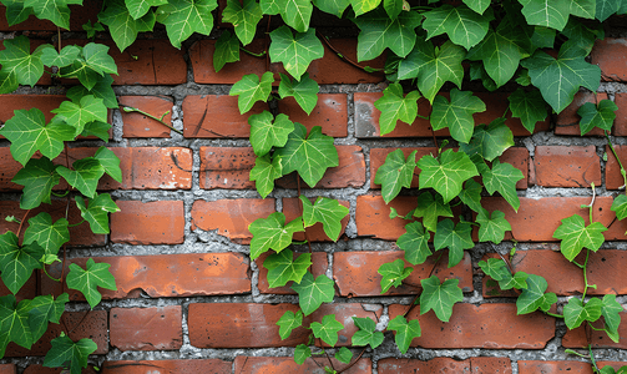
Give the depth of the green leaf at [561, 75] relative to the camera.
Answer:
roughly 54.3 cm
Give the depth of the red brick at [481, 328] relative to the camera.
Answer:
roughly 57.3 cm
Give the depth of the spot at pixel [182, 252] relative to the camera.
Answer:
roughly 56.6 cm
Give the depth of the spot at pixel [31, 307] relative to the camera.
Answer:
roughly 52.7 cm
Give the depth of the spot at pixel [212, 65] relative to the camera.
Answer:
roughly 57.0 cm
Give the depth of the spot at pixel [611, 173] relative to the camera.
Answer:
roughly 57.9 cm
